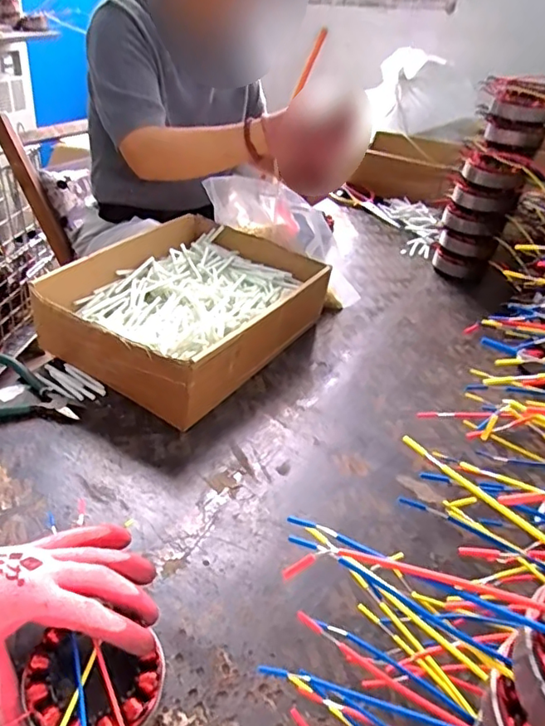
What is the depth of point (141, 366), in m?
0.647
